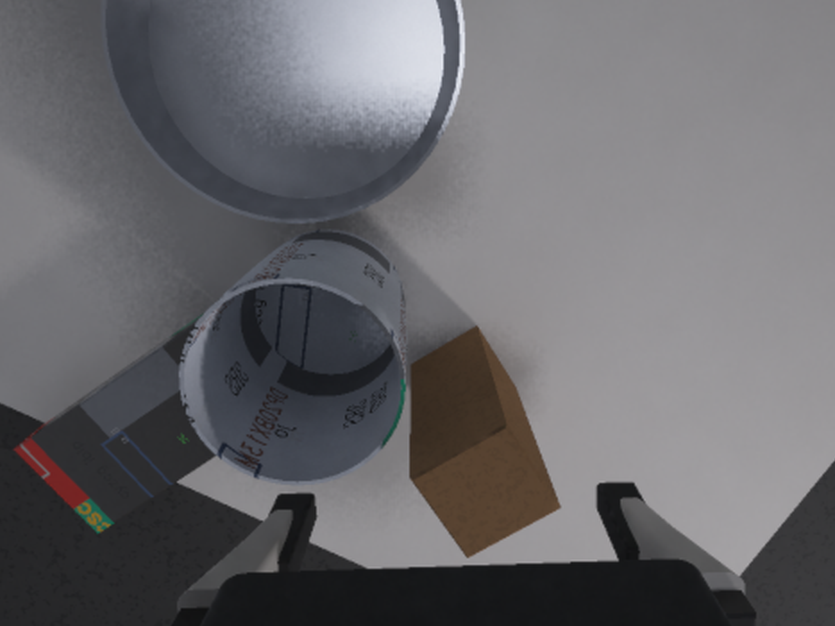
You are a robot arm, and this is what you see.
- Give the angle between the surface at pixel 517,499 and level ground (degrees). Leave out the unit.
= 0
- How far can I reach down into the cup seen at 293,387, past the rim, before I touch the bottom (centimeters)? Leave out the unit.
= 7.2
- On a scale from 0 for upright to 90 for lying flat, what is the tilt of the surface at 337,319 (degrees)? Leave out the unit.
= 90
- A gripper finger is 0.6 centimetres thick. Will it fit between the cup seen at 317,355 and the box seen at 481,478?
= yes
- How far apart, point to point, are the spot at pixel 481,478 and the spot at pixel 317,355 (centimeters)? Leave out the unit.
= 9.4
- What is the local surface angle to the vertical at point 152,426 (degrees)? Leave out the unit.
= 90
